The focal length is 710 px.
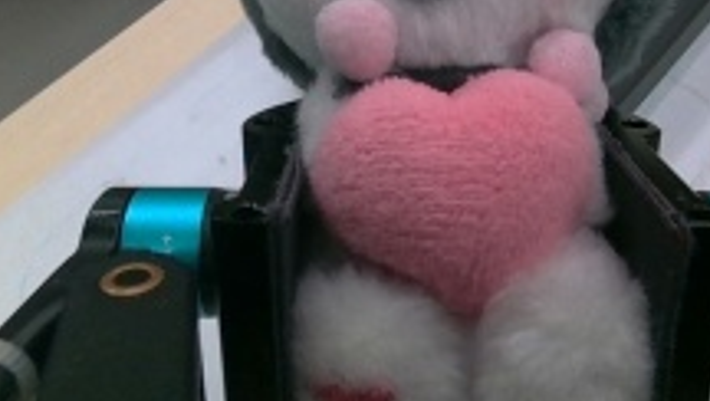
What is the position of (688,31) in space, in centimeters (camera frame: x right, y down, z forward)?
(15.5, -7.9, 32.0)

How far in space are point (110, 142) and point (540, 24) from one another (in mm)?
318

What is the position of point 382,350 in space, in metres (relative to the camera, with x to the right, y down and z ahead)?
(0.003, 0.015, 0.076)

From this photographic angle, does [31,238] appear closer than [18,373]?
No

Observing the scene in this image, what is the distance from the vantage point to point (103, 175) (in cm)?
35.5

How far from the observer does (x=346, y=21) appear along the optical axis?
0.079 metres

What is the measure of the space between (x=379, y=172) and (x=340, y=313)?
16mm

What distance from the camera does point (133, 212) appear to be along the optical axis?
0.279ft

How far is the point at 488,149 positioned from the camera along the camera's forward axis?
7.1 cm

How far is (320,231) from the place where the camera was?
0.084m

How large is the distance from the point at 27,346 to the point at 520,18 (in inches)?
2.47

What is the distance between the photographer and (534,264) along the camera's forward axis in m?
0.076

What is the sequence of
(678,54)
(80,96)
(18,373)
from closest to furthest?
(18,373) → (678,54) → (80,96)

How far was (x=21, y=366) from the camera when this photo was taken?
0.226ft

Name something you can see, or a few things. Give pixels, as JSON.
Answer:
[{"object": "small plush doll", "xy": [451, 90]}]

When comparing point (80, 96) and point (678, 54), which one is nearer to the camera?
point (678, 54)

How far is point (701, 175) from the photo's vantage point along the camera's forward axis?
30.7 centimetres

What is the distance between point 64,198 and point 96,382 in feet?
1.040
